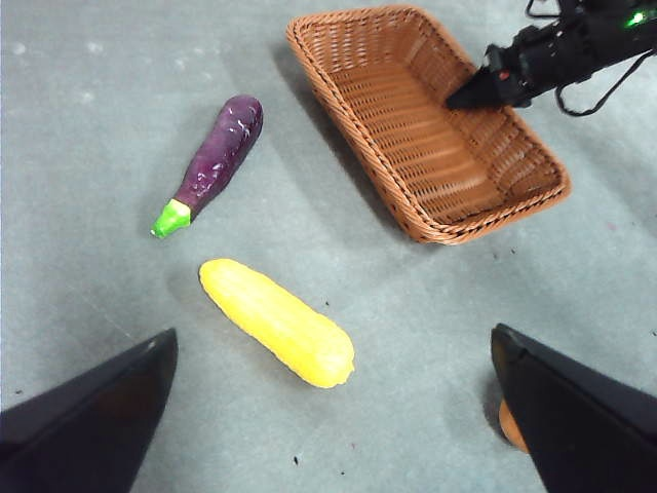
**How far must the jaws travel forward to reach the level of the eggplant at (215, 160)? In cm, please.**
approximately 27.9 centimetres

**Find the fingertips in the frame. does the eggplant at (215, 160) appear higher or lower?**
higher

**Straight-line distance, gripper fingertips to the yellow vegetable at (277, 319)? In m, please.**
approximately 0.201 metres

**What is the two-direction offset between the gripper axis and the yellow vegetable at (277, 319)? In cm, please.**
4.1 centimetres to the left and 9.1 centimetres down

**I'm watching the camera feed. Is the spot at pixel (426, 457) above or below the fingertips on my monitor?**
below

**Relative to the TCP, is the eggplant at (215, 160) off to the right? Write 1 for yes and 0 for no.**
0

